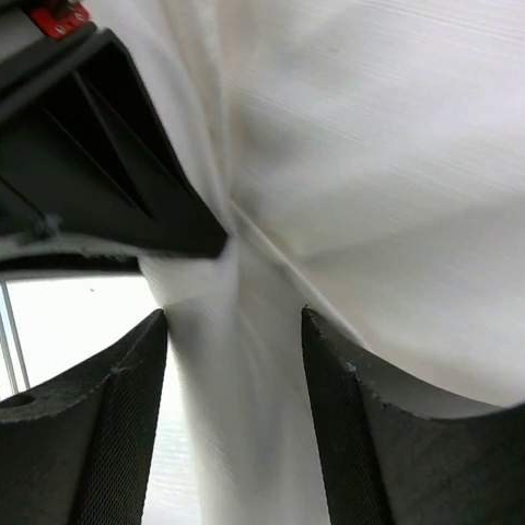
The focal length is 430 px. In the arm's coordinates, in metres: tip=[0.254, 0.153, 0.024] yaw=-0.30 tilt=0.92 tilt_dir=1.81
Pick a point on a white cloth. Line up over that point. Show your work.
White cloth: at (387, 152)
Spot straight below the gripper: (261, 312)
Gap right in the picture ~ 0.046 m
Gap up in the picture ~ 0.056 m
Picture right, in the arm's axes = (cos(yaw), sin(yaw)) = (cos(-0.30), sin(-0.30)) = (0.955, -0.296)
Picture up, in the arm's axes = (-sin(yaw), cos(yaw)) = (0.296, 0.955)
Move = gap right * picture right + gap up * picture up = 0.046 * (0.955, -0.296) + 0.056 * (0.296, 0.955) = (0.061, 0.040) m
New position = tip + move = (0.254, 0.153) + (0.061, 0.040) = (0.315, 0.193) m
Length of the move = sqrt(0.061**2 + 0.040**2) = 0.073 m
Lined up before moving (within 0.02 m)? 0.073 >= 0.02, so no
